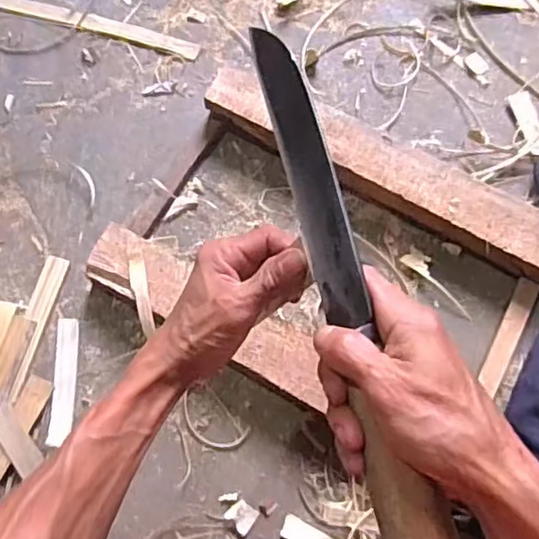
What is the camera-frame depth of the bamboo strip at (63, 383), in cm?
60.0
